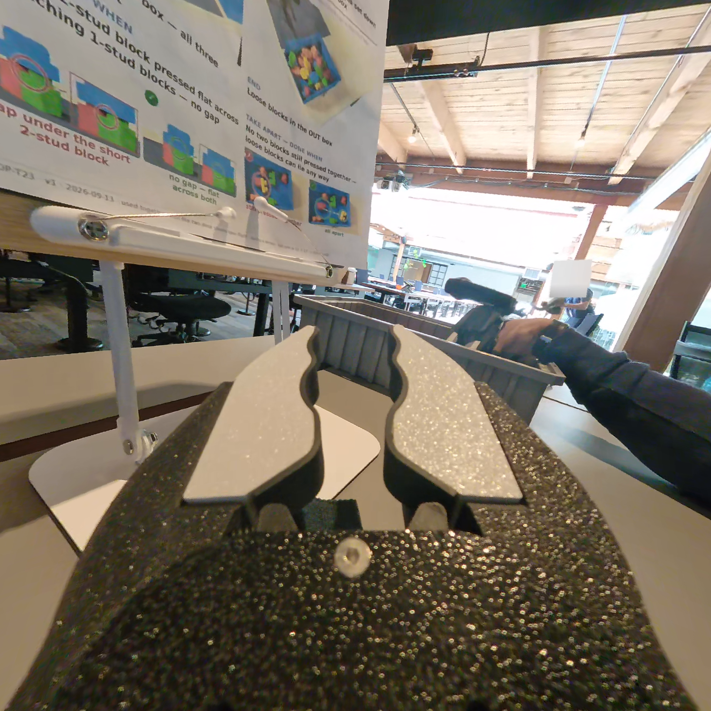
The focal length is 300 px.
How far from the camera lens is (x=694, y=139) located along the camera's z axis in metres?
3.657

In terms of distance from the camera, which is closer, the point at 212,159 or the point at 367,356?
the point at 212,159

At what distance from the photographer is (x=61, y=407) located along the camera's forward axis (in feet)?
0.826

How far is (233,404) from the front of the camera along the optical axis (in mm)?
84

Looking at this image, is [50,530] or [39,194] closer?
[39,194]

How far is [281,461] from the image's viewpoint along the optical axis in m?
0.069

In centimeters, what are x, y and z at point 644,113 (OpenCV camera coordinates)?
(339.7, -284.5, 350.1)

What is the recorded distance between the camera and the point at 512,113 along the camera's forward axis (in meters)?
4.031

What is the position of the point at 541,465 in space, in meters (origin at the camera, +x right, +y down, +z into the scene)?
(0.043, 0.025, 0.068)

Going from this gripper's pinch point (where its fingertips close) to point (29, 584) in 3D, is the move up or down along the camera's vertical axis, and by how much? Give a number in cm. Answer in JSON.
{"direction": "down", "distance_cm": 11.4}

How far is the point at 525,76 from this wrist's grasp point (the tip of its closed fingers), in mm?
4852

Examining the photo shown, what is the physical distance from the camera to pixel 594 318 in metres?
2.339

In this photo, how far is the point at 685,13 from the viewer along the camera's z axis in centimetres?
237.2

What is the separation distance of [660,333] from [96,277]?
394.5cm

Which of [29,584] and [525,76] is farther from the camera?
[525,76]

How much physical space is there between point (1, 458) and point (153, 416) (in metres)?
0.091

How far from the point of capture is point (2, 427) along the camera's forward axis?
217 mm

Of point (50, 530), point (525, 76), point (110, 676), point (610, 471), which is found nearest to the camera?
point (110, 676)

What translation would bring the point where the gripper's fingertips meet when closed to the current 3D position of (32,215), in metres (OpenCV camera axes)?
(-0.144, -0.051, -0.009)

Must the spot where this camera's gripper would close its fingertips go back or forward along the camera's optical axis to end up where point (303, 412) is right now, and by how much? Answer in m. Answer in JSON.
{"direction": "back", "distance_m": 0.062}

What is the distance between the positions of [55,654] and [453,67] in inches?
166.85

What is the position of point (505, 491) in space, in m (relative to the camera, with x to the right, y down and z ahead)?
(0.032, 0.029, 0.063)

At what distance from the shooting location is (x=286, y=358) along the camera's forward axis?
102 mm

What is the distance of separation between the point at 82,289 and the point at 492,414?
1.940 metres

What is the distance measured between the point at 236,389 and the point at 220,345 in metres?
0.437

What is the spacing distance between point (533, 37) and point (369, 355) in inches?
149.30

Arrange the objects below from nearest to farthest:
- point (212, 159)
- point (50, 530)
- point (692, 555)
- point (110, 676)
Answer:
point (110, 676), point (50, 530), point (212, 159), point (692, 555)
